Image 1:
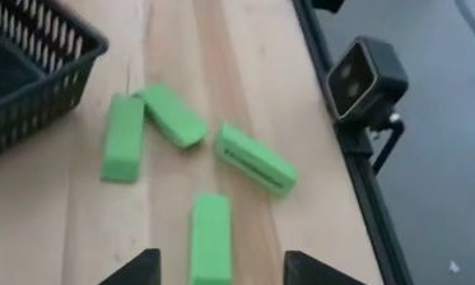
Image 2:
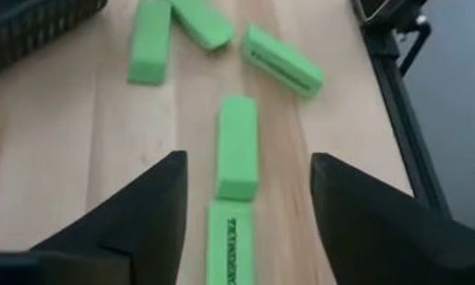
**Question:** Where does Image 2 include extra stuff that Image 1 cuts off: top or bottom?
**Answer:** bottom

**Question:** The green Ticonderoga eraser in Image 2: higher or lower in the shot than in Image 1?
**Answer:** higher

